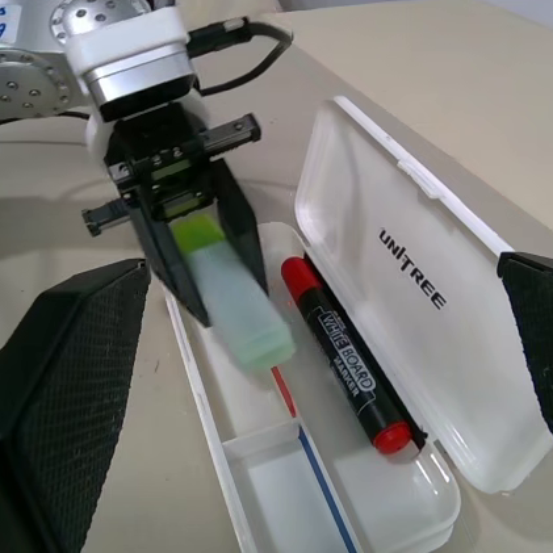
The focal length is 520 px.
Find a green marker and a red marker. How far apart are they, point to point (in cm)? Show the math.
Green marker: pixel (246, 319), depth ≈ 23.3 cm
Red marker: pixel (384, 424), depth ≈ 22.5 cm
Difference across the image ≈ 7.5 cm
Depth difference = 23.3 − 22.5 = 0.8 cm
Total distance = √(difference across the image² + depth difference²) = √(7.5² + 0.8²) = 7.5 cm
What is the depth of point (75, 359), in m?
0.07
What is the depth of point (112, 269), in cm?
9.0
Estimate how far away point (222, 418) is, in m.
0.25
